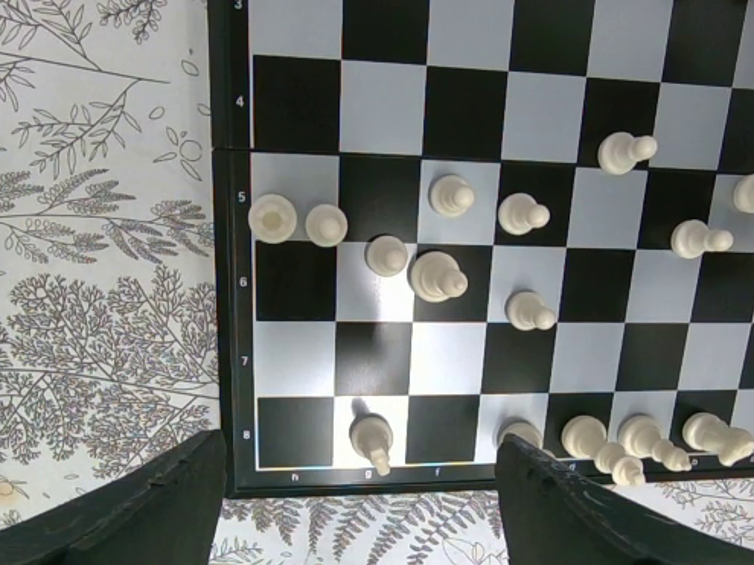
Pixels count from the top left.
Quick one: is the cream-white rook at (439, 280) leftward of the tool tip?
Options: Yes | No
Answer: No
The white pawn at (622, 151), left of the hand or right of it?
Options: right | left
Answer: right
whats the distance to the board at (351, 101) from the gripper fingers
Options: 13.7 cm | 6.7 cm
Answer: 13.7 cm
